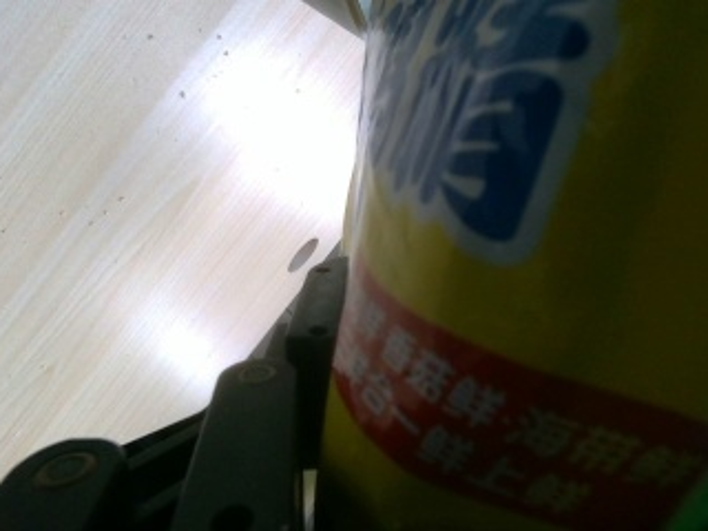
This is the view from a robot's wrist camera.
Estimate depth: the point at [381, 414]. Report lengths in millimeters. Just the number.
63
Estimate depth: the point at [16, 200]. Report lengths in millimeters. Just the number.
209
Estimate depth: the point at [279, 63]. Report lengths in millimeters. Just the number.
289
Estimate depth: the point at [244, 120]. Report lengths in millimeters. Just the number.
301
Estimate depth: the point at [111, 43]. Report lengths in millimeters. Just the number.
193
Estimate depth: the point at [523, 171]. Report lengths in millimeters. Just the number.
48
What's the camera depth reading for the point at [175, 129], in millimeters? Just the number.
258
